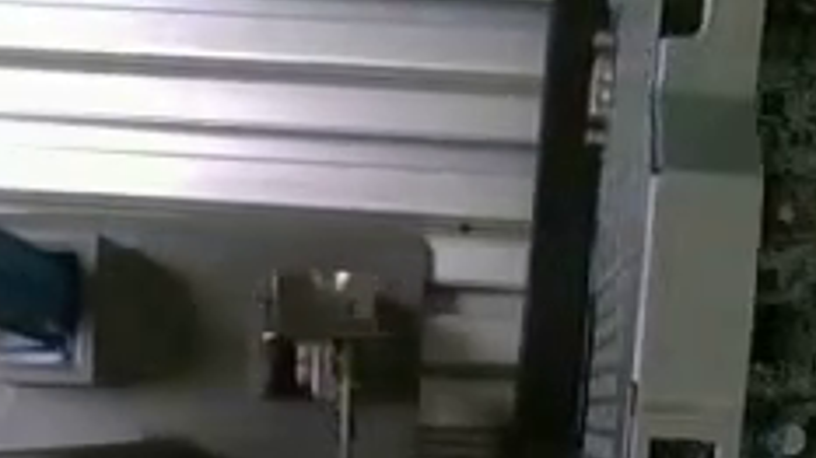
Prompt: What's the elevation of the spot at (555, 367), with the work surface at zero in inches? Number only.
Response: 0.6

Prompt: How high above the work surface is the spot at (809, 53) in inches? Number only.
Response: 0.6

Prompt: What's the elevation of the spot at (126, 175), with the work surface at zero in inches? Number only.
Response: 0.0

